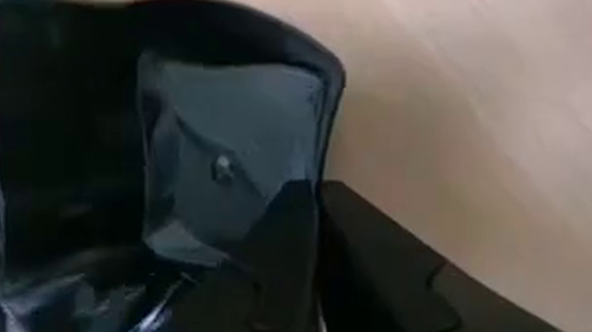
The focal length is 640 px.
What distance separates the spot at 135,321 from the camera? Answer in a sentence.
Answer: The spot at 135,321 lies at roughly 14.1 centimetres from the camera.
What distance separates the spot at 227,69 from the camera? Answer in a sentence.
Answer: The spot at 227,69 lies at roughly 12.9 centimetres from the camera.
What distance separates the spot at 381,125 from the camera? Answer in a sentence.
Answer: The spot at 381,125 lies at roughly 14.0 centimetres from the camera.
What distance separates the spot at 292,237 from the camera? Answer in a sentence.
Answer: The spot at 292,237 lies at roughly 8.3 centimetres from the camera.
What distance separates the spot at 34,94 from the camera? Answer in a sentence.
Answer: The spot at 34,94 lies at roughly 14.2 centimetres from the camera.
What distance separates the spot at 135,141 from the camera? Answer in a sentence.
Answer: The spot at 135,141 lies at roughly 14.3 centimetres from the camera.
